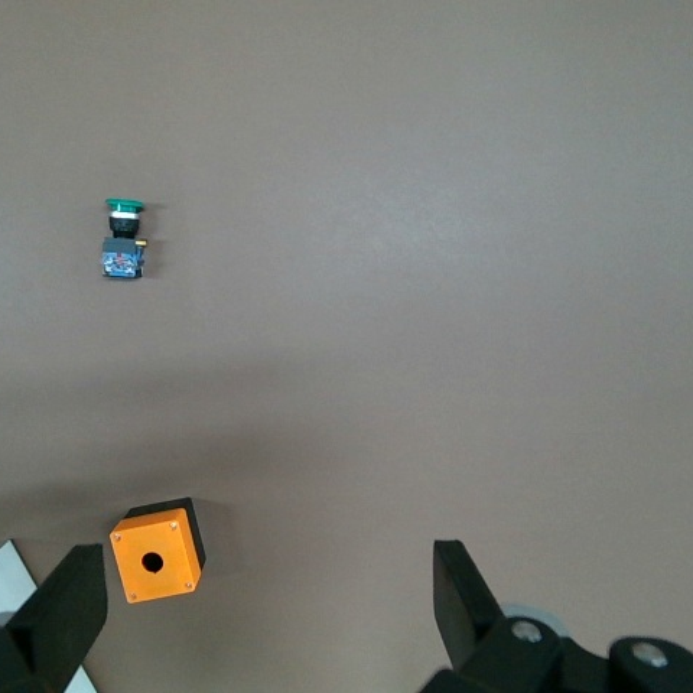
- the orange box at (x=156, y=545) lateral displacement from the fingertips: 0.137 m left
- tool tip to the orange box along axis: 0.380 m
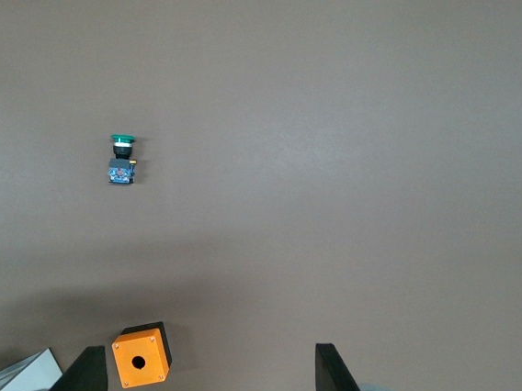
- the orange box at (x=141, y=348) lateral displacement from the fingertips: 0.134 m left
- tool tip to the orange box along axis: 0.385 m
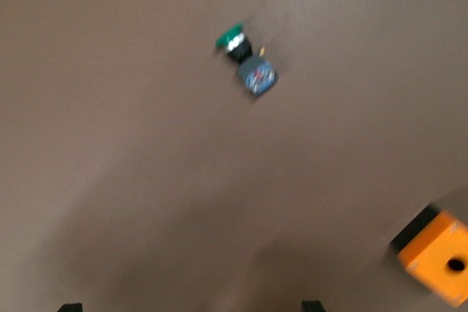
- the orange box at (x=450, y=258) lateral displacement from the fingertips: 0.277 m right
- tool tip to the orange box along axis: 0.244 m
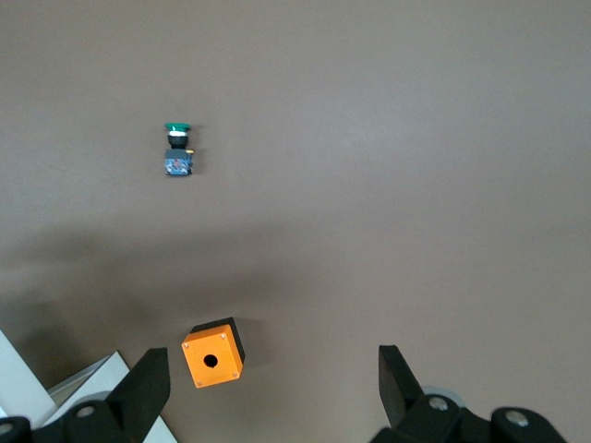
- the orange box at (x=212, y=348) lateral displacement from the fingertips: 0.116 m left
- tool tip to the orange box along axis: 0.366 m
